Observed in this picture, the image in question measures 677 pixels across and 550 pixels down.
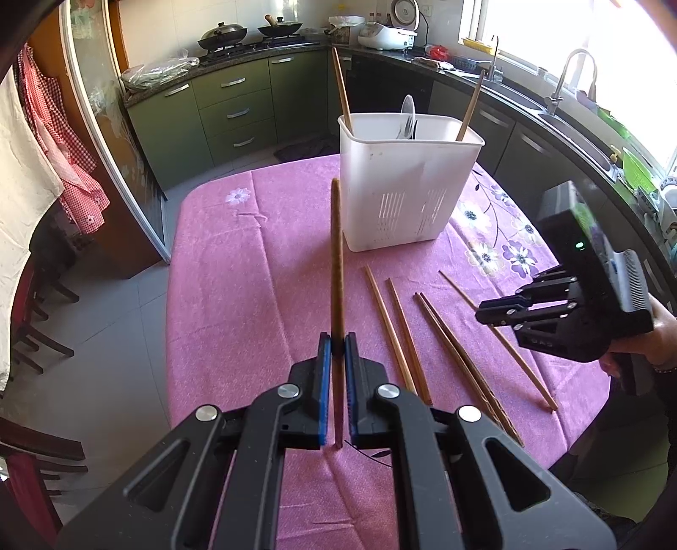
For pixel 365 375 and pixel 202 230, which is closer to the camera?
pixel 365 375

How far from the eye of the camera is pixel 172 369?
235mm

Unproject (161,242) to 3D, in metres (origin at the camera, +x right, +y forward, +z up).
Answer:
(-0.882, 1.099, 0.176)

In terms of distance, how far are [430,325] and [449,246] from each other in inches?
4.93

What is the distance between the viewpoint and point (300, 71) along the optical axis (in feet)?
4.12

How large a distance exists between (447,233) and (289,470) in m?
0.35

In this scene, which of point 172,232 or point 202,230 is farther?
point 172,232

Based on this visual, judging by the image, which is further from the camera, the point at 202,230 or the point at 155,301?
the point at 155,301

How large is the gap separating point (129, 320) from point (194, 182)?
3.336ft

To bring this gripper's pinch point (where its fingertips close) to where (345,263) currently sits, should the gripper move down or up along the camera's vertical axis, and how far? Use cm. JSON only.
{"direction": "up", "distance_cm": 5.2}

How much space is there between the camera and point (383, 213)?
26.9 cm

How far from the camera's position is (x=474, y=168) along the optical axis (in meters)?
0.45

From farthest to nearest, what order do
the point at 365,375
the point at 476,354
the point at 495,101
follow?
the point at 495,101 → the point at 476,354 → the point at 365,375

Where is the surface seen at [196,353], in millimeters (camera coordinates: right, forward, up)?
(-153, 249, -84)

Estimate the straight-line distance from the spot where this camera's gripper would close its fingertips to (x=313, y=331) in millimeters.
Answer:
141

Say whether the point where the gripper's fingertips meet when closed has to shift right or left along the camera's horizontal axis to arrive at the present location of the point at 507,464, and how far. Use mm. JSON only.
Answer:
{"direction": "right", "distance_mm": 48}

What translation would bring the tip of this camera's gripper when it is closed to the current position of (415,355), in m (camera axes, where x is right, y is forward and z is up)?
(0.082, 0.119, -0.045)

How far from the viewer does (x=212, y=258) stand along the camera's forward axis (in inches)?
12.58

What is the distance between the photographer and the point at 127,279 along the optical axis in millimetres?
1129

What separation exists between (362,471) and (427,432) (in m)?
0.19

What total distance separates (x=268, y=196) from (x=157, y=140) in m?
1.39

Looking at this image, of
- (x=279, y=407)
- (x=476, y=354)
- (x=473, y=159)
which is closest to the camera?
(x=279, y=407)

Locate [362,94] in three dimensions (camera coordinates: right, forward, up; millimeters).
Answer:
(147, 1188, 1015)

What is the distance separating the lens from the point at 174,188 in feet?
4.78

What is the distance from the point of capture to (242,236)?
34.0cm

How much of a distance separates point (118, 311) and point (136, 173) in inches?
29.02

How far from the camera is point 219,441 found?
0.06m
